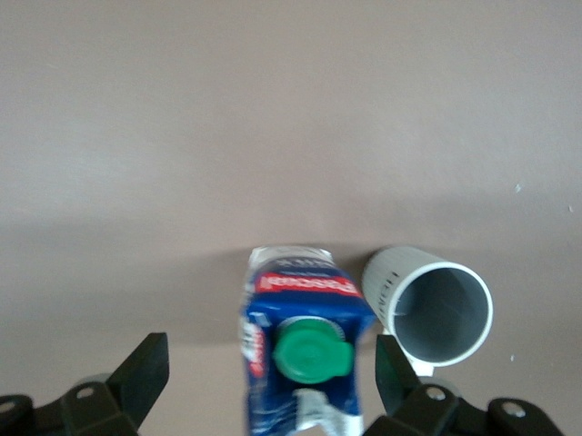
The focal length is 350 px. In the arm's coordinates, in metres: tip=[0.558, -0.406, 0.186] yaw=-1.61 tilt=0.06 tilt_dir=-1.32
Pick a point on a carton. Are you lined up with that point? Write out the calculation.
Carton: pixel (300, 355)
Where the gripper would land: (271, 353)
Offset right in the image ~ 0.013 m
Offset up in the image ~ 0.001 m
Image right, in the arm's axes = (cos(yaw), sin(yaw)) = (cos(-1.61), sin(-1.61)) = (-0.039, -0.999)
Image up, in the arm's axes = (-sin(yaw), cos(yaw)) = (0.999, -0.039)
Move = offset right * image right + offset up * image up = 0.013 * (-0.039, -0.999) + 0.001 * (0.999, -0.039) = (0.000, -0.013) m
New position = tip + move = (0.558, -0.406) + (0.000, -0.013) = (0.558, -0.419) m
Length of the move = sqrt(0.000**2 + (-0.013)**2) = 0.013 m
Lined up (within 0.02 m)? 0.013 < 0.02, so yes
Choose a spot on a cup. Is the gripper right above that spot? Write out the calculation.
Cup: pixel (440, 313)
Where the gripper would land: (271, 353)
Offset right in the image ~ 0.151 m
Offset up in the image ~ -0.035 m (as if seen from straight overhead; perspective puts the point's pixel above the landing spot)
Image right, in the arm's axes = (cos(yaw), sin(yaw)) = (cos(-1.61), sin(-1.61)) = (-0.039, -0.999)
Image up, in the arm's axes = (-sin(yaw), cos(yaw)) = (0.999, -0.039)
Move = offset right * image right + offset up * image up = 0.151 * (-0.039, -0.999) + (-0.035) * (0.999, -0.039) = (-0.041, -0.149) m
New position = tip + move = (0.558, -0.406) + (-0.041, -0.149) = (0.517, -0.555) m
Length of the move = sqrt((-0.041)**2 + (-0.149)**2) = 0.155 m
Lined up (within 0.02 m)? 0.155 >= 0.02, so no
